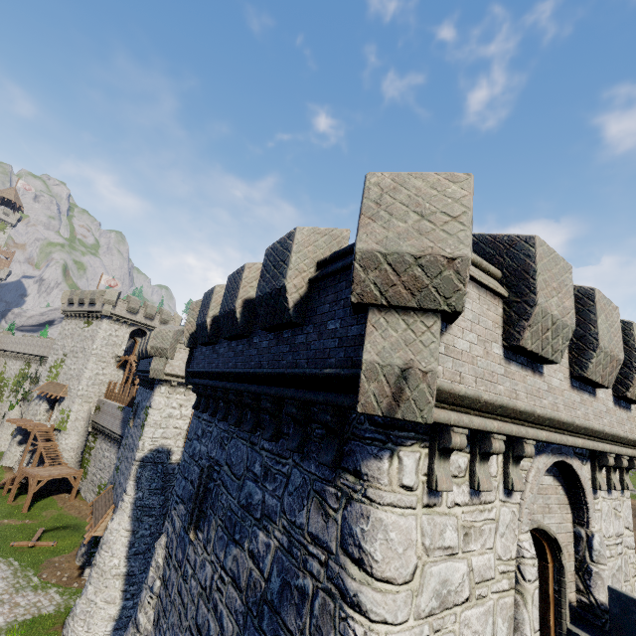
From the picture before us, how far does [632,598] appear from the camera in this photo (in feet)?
18.9

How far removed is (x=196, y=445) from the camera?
1033 centimetres

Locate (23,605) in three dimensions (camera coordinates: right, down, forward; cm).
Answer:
(-1727, 1686, 1864)

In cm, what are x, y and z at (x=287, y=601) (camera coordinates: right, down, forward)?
(-45, 423, 475)

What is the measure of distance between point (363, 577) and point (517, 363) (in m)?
3.83

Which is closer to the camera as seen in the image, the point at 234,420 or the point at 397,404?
the point at 397,404

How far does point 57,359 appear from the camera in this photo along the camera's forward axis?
4159 cm

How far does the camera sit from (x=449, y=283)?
3768mm

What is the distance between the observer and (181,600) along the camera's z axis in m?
7.90

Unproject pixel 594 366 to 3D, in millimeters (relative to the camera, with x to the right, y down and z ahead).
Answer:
(5297, 922, 6086)

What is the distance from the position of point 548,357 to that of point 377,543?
12.8ft

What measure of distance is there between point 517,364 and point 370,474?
3.01 m

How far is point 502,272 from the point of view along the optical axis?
528cm

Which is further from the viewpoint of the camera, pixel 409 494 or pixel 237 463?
pixel 237 463

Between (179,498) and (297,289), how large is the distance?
28.9ft

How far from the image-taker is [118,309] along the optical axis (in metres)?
40.8

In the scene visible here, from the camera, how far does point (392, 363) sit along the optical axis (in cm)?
381

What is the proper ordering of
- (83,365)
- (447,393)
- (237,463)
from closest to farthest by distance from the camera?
(447,393)
(237,463)
(83,365)

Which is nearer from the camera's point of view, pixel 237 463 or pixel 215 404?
pixel 237 463

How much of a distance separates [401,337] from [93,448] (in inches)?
1764

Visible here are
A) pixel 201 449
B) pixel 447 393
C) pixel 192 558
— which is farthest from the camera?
pixel 201 449

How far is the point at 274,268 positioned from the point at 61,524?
35180mm

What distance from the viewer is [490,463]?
520cm
